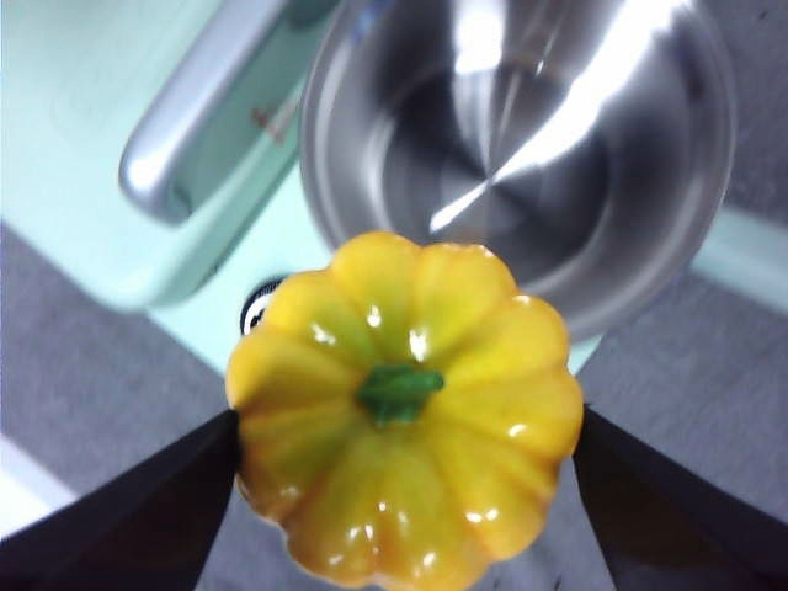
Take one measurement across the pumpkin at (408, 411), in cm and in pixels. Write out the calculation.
Actual size ≈ 6.6 cm
Edge pixels: (238, 411), (581, 411)
Size in pixels = 581 - 238 = 343 px
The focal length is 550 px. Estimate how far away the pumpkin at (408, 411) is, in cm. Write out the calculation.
Distance from the camera = focal length * actual size / size in pixels = 550 * 6.6 / 343 = 10.6 cm
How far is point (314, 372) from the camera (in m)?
0.105
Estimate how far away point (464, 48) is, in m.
0.241
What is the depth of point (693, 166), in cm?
20.5
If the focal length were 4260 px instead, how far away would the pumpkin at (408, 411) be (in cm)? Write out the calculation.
Distance from the camera = focal length * actual size / size in pixels = 4260 * 6.6 / 343 = 82.0 cm
